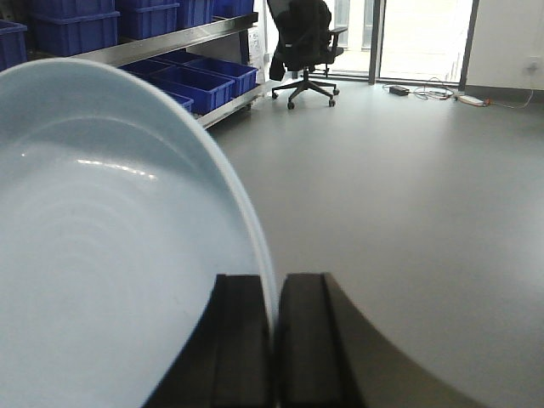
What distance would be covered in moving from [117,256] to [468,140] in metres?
2.975

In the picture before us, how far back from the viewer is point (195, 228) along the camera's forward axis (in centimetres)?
15.6

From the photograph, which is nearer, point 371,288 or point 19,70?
point 19,70

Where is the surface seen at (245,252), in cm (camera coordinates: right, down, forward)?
(-0.9, 2.1, 14.3)

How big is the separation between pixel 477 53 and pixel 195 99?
2.496 meters

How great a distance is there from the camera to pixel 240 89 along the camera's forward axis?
3.276 m

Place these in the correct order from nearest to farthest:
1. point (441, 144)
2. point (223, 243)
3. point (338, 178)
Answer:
1. point (223, 243)
2. point (338, 178)
3. point (441, 144)

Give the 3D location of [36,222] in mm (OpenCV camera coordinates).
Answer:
(-97, 14, 177)

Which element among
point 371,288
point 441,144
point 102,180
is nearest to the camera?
point 102,180

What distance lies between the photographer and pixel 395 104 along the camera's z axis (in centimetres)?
358.6

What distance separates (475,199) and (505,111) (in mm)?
1531

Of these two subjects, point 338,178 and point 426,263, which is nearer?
point 426,263

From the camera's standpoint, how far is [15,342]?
17.1 cm

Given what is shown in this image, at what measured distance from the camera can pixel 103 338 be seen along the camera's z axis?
0.532 ft

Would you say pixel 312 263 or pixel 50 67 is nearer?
pixel 50 67

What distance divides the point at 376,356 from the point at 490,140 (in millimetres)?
3054

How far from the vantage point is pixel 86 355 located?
164 mm

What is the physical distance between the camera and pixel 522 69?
3.515m

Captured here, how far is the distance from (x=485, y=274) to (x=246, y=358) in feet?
5.706

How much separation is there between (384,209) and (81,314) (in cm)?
201.2

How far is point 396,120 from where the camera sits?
325.4cm

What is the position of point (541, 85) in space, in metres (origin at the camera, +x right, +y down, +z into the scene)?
(2.233, -0.859, 3.482)

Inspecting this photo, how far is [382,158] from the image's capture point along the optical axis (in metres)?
2.622
